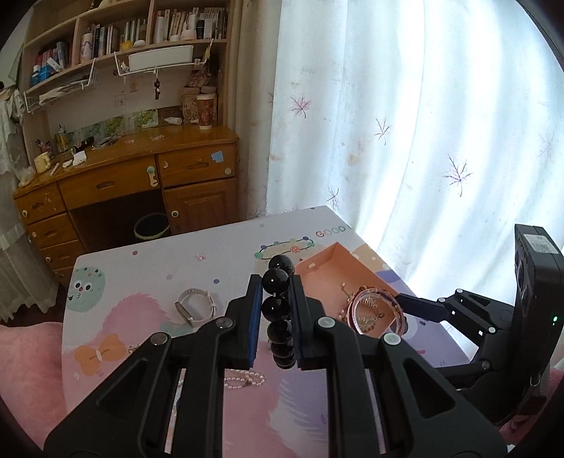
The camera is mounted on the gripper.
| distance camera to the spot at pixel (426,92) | 23.7 cm |
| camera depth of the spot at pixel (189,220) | 96.9 cm |
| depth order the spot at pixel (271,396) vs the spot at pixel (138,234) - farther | the spot at pixel (138,234) |
